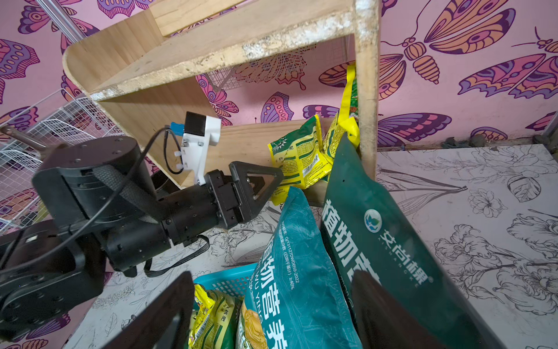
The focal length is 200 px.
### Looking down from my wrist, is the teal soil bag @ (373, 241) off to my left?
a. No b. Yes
a

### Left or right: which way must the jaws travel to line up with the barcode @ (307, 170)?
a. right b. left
a

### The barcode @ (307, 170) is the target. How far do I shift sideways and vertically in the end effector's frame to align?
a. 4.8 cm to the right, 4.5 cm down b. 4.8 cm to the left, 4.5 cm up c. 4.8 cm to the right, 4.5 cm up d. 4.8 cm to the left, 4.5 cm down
a

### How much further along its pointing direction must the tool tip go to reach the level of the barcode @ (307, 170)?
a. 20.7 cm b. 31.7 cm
a

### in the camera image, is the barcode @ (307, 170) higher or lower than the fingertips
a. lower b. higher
b

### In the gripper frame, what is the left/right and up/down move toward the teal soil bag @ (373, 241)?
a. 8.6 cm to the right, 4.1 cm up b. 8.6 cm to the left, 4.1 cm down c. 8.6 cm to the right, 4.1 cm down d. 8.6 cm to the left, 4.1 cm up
c

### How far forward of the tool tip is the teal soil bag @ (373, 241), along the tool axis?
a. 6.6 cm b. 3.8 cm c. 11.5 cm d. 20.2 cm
a

